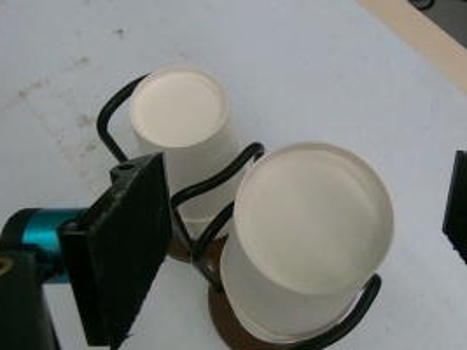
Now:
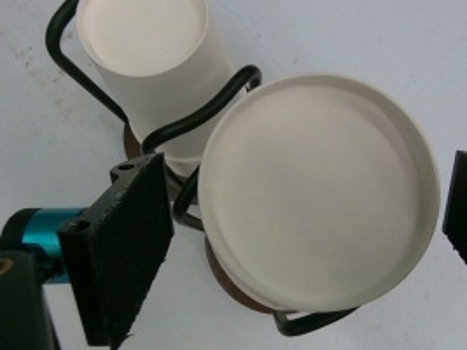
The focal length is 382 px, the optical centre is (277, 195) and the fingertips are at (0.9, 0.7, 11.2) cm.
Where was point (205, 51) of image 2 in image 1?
[224, 131]
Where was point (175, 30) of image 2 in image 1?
[202, 115]
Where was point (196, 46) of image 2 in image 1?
[218, 127]
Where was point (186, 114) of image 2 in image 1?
[204, 179]
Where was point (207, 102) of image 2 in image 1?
[222, 169]
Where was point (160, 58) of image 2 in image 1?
[188, 135]
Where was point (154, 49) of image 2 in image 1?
[185, 128]
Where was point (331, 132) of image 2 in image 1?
[322, 186]
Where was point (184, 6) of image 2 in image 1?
[210, 99]
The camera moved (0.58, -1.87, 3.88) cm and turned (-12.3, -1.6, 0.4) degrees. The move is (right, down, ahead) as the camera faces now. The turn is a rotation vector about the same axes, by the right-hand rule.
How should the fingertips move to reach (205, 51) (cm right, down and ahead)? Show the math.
In image 1: (224, 131)
Lens distortion: small
With the camera's turn undone = (224, 131) rotated by (12.3, 1.6, -0.4) degrees = (231, 43)
Shift in x = 231 - 205 = 26 px
Pixels from centre = 231 - 277 = -46 px
Depth = (focal length * move right - pixels from centre * move ahead) / shift = (382 * 0.58 - (-46) * 3.88) / 26 = (221.56 - (-178.48)) / 26 = 400.04 / 26 = 15.4 cm
Right of the camera = (x - centre x) * depth / focal length = (205 - 277) * 15.4 / 382 = -2.9 cm
Down from the camera = (y - centre y) * depth / focal length = (51 - 195) * 15.4 / 382 = -5.8 cm
From the fingertips = (right, down, depth) - fingertips = (-2.9, -5.8, 15.4) - (0.9, 0.7, 11.2) = (-3.8, -6.5, 4.2) cm
Between the fingers? no
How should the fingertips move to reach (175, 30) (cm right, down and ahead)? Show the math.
In image 1: (202, 115)
Lens distortion: small
With the camera's turn undone = (202, 115) rotated by (12.3, 1.6, -0.4) degrees = (207, 25)
Shift in x = 207 - 175 = 32 px
Pixels from centre = 207 - 277 = -70 px
Depth = (focal length * move right - pixels from centre * move ahead) / shift = (382 * 0.58 - (-70) * 3.88) / 32 = (221.56 - (-271.6)) / 32 = 493.16 / 32 = 15.4 cm
Right of the camera = (x - centre x) * depth / focal length = (175 - 277) * 15.4 / 382 = -4.1 cm
Down from the camera = (y - centre y) * depth / focal length = (30 - 195) * 15.4 / 382 = -6.7 cm
From the fingertips = (right, down, depth) - fingertips = (-4.1, -6.7, 15.4) - (0.9, 0.7, 11.2) = (-5.0, -7.4, 4.2) cm
Between the fingers? no
